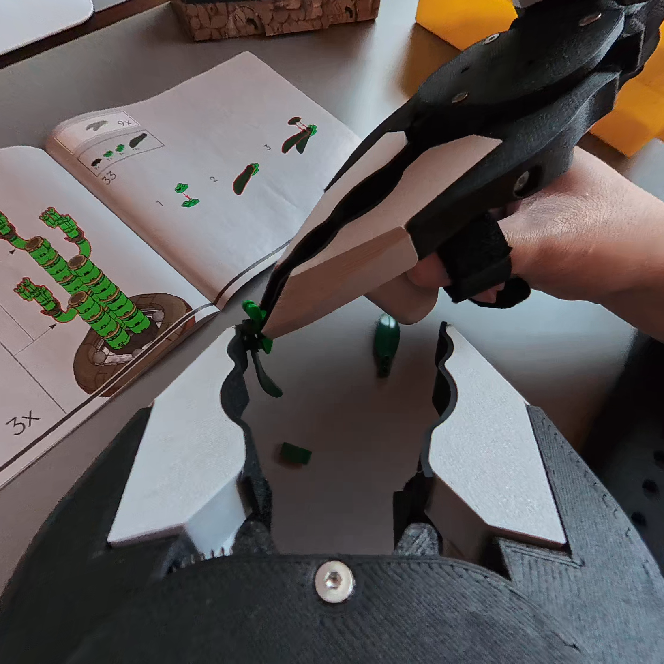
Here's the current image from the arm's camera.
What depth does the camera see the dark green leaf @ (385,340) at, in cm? Its depth is about 21.2 cm.
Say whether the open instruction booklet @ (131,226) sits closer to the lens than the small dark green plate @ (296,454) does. no
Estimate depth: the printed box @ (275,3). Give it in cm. Estimated at 31.2 cm.
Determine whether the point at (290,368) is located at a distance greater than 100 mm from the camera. yes
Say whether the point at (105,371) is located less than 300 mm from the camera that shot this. yes
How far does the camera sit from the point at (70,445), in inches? Close to 6.9 in.
